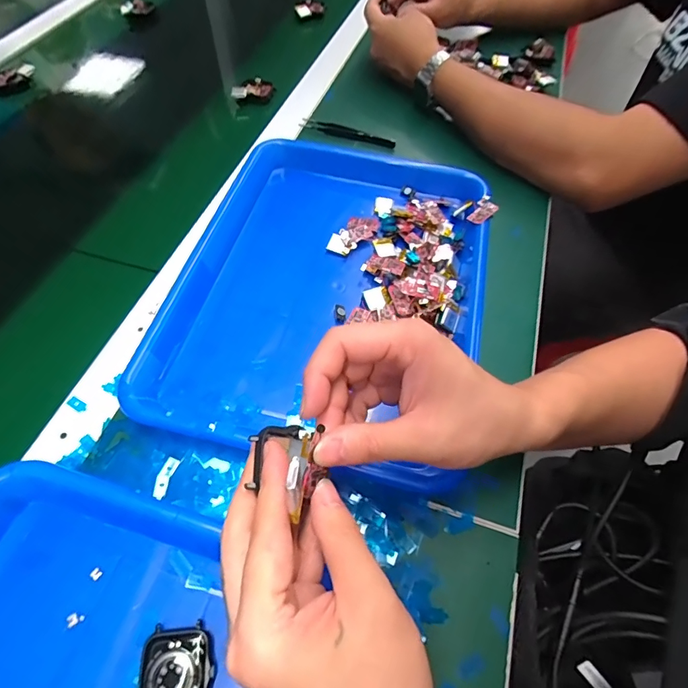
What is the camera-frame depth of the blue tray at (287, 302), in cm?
38.0
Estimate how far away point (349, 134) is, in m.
0.513
